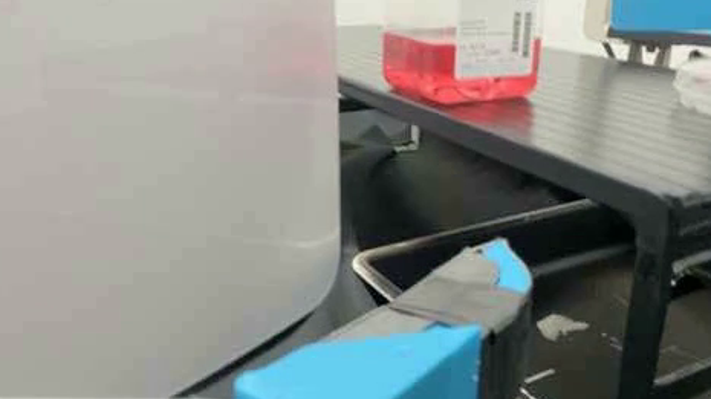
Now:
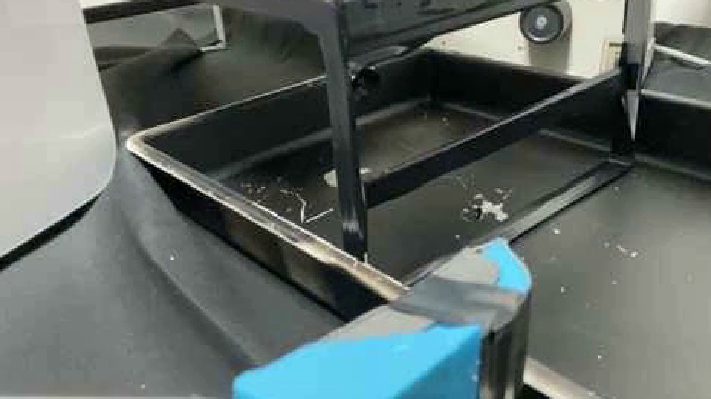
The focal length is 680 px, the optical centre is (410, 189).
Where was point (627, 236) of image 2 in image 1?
out of view
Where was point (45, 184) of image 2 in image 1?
[276, 296]
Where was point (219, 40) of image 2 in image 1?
[412, 141]
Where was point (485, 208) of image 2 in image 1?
out of view
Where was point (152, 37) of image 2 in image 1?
[351, 131]
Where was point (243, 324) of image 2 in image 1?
out of view
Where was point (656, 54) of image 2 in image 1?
out of view
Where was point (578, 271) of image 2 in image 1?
out of view
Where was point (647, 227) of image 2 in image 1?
out of view
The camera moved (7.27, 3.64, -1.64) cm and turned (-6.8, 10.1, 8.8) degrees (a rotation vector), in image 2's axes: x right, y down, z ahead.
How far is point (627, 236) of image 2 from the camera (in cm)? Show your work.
Same point in image 1: out of view, so can't triangulate
Estimated depth ≈ 39.4 cm
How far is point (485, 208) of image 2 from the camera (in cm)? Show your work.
Same point in image 1: out of view, so can't triangulate
Estimated depth ≈ 42.8 cm
